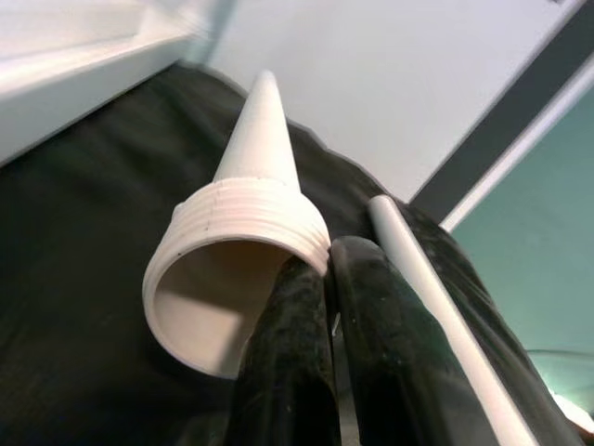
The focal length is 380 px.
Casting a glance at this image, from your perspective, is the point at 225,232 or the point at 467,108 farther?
the point at 467,108

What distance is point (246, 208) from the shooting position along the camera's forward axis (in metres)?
0.087

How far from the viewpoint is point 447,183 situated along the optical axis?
0.618 m

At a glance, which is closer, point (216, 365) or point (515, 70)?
point (216, 365)

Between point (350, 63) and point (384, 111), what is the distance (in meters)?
0.088

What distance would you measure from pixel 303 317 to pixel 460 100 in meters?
0.592

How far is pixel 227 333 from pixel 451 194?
1.950ft

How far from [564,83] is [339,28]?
1.084 ft

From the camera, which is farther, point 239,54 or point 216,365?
point 239,54

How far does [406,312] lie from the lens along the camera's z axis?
6.2cm

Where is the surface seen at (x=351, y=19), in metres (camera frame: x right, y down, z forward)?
(0.076, -0.280, 0.526)

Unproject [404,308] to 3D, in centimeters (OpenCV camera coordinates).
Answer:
(1.8, 1.5, 6.2)

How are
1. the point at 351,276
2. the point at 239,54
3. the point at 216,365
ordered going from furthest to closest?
the point at 239,54 > the point at 216,365 > the point at 351,276

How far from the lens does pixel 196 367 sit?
100 mm

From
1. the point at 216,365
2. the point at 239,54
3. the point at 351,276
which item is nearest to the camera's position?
the point at 351,276

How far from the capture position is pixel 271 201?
9.0 centimetres

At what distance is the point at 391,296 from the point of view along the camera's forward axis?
6.4cm

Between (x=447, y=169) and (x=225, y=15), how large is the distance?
1.340 feet

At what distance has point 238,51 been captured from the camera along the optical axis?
0.530 meters

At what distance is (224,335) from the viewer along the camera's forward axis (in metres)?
0.105

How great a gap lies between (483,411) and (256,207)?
2.28 inches

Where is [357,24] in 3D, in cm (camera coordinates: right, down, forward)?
(8.5, -27.5, 52.9)

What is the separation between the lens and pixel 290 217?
0.089 m
